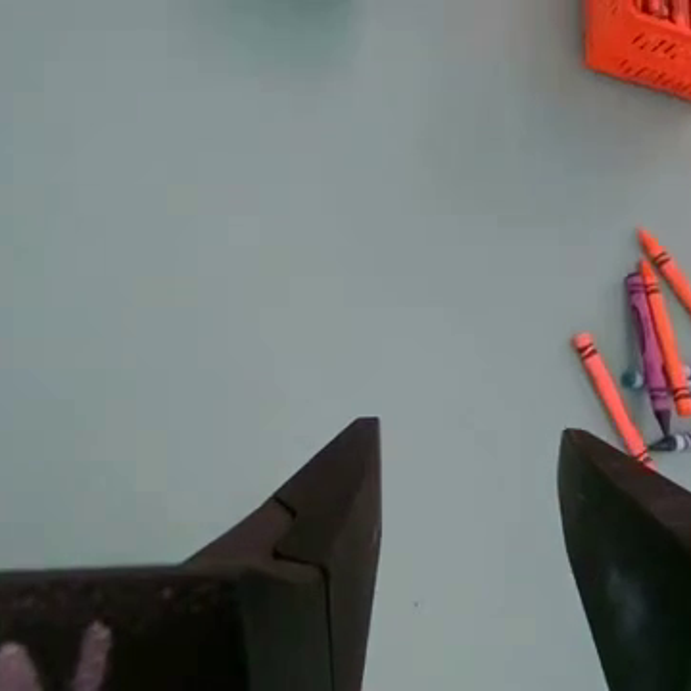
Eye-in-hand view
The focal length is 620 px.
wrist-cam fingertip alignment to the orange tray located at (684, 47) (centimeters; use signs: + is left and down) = (-14, -9)
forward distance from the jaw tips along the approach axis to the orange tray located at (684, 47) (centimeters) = 30
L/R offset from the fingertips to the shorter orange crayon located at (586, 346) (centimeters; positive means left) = -8
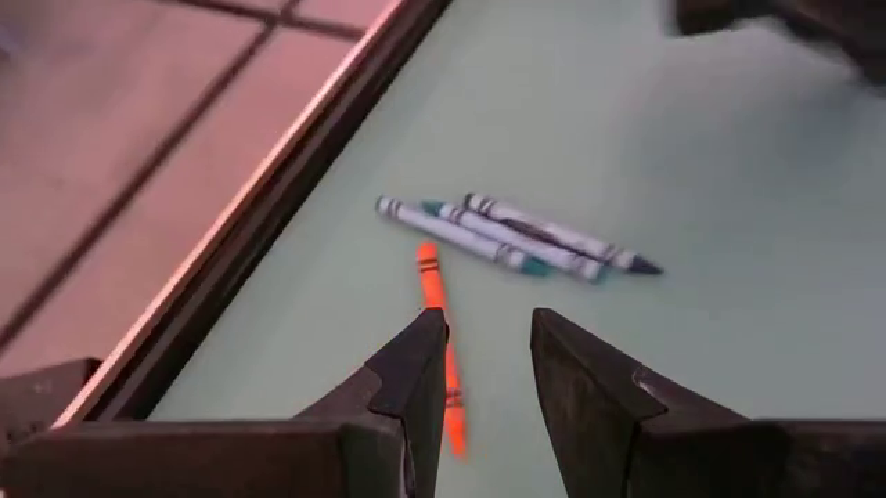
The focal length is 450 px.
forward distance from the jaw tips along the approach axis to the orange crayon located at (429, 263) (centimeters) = 9
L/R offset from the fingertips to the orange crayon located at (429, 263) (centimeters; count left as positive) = 2
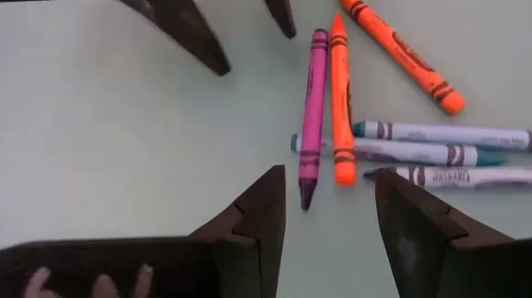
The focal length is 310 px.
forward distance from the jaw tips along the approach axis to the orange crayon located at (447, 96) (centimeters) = 3
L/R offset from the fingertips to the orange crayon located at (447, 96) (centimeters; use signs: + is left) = -5
